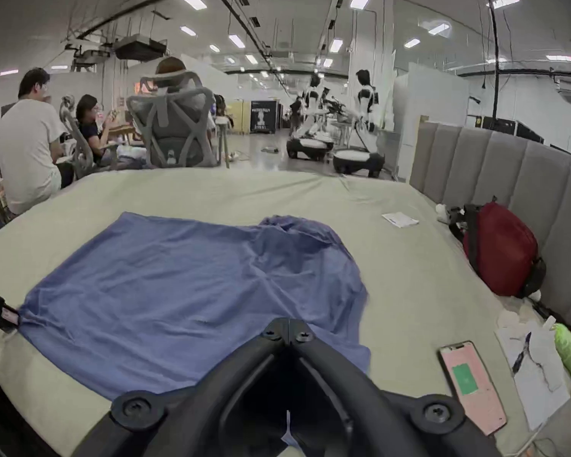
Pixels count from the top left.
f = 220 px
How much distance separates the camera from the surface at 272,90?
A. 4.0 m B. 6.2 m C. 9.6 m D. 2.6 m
B. 6.2 m
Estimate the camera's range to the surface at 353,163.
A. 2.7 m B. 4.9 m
A. 2.7 m
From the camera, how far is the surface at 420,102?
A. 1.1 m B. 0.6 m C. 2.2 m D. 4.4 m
C. 2.2 m
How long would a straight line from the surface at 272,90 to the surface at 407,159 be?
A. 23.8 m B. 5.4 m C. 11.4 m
B. 5.4 m
